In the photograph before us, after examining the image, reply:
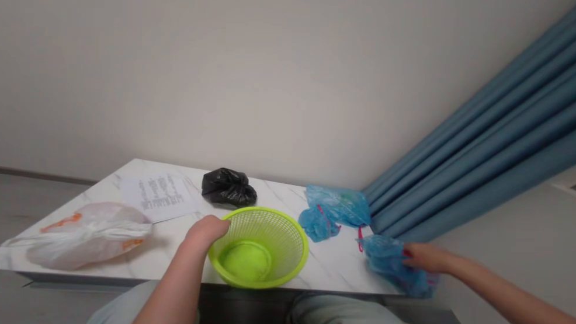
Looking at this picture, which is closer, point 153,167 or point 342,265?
point 342,265

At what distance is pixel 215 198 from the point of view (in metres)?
0.700

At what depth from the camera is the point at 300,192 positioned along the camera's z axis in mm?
994

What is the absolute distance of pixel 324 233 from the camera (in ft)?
2.358

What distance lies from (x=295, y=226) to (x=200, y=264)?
11.87 inches

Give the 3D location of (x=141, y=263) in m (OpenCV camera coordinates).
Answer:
(-0.422, 0.386, 0.498)

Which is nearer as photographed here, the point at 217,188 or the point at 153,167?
the point at 217,188

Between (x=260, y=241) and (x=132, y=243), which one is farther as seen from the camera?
(x=260, y=241)

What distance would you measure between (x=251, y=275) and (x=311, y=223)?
314mm

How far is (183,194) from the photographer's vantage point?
75.4 centimetres

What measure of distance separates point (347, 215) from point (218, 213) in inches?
22.66

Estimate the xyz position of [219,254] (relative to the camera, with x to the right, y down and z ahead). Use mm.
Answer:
(-221, 396, 566)

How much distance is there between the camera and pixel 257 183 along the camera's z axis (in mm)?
994

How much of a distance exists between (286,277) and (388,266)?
396 mm

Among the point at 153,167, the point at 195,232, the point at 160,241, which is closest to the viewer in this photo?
the point at 195,232

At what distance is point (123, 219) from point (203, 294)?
42.3cm

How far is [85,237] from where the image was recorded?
351mm

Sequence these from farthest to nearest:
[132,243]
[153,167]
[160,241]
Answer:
1. [153,167]
2. [160,241]
3. [132,243]

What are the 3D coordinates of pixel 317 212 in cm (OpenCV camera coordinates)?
(12.2, 28.4, 76.3)

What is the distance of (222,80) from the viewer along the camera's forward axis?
6.001 ft

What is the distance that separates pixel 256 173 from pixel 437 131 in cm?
130.9

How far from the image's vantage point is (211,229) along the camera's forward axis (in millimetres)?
346

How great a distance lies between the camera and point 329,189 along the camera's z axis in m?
0.909
